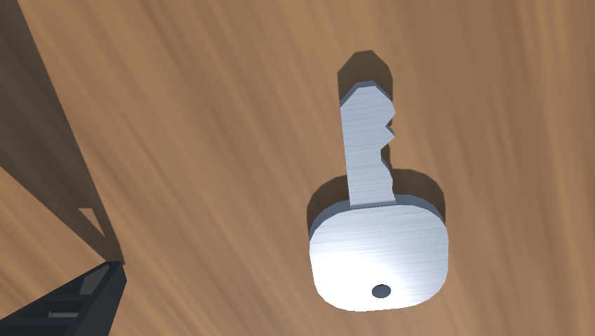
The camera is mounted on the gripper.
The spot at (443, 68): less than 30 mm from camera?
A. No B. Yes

A

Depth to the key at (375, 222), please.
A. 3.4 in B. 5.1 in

A

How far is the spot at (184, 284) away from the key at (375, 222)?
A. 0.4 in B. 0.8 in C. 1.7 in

C

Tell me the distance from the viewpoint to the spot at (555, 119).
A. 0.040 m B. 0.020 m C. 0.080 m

C

